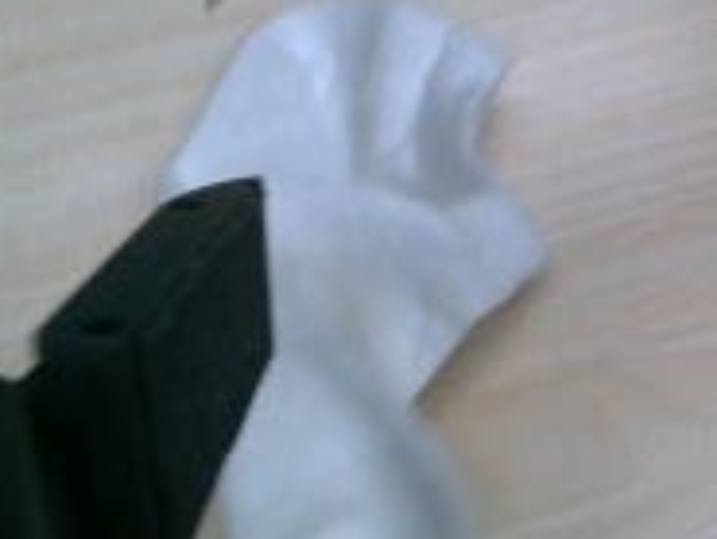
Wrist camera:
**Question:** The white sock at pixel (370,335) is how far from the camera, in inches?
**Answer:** The white sock at pixel (370,335) sits about 8.1 in away.

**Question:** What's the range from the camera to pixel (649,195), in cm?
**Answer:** Somewhere near 20.7 cm.

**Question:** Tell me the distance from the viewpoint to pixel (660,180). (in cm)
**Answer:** The camera is 20.7 cm from pixel (660,180).

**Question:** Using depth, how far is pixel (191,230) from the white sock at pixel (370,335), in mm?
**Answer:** About 115 mm.

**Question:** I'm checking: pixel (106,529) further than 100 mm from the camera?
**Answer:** Nope.

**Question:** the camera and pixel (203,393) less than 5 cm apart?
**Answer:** Nope.

